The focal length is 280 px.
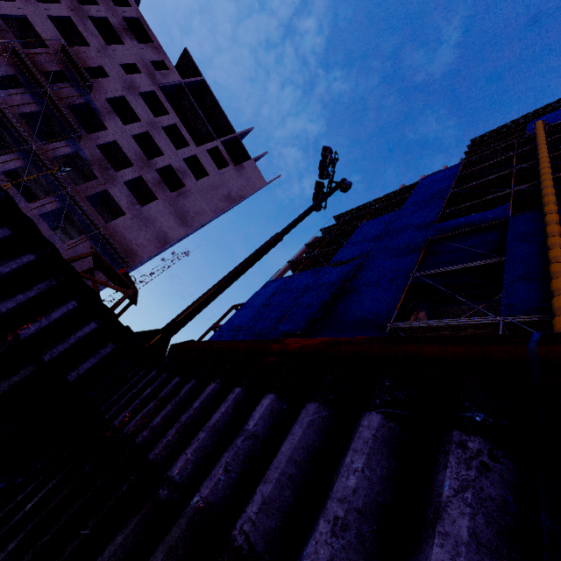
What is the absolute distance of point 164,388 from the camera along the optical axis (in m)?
4.08

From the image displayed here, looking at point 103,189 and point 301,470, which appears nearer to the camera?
point 301,470

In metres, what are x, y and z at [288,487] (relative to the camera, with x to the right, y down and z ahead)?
(0.05, 1.25, 1.69)

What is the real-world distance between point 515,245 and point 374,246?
9359 mm

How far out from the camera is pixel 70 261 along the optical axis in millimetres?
6449

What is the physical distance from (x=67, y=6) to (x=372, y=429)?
1750 inches

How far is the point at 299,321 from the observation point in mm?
16125

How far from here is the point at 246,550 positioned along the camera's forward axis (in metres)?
1.48

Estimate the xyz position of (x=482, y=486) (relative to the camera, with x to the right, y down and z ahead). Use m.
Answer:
(0.85, 0.87, 1.18)

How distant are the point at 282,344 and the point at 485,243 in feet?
50.7

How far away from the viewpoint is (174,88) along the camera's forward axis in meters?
36.0

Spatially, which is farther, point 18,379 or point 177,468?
point 18,379

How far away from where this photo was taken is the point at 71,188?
1011 inches

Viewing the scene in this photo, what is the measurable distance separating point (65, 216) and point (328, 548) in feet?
117

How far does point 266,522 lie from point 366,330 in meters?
12.1

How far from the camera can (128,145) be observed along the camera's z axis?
97.6 ft

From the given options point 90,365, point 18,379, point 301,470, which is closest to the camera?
point 301,470

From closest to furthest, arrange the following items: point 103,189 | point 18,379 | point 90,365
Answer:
point 18,379
point 90,365
point 103,189

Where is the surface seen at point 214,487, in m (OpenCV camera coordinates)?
(-0.46, 1.43, 1.93)

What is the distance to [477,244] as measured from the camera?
14.7 meters

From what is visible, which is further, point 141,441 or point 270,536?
point 141,441

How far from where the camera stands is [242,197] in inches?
1531

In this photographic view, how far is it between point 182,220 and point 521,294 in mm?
30914
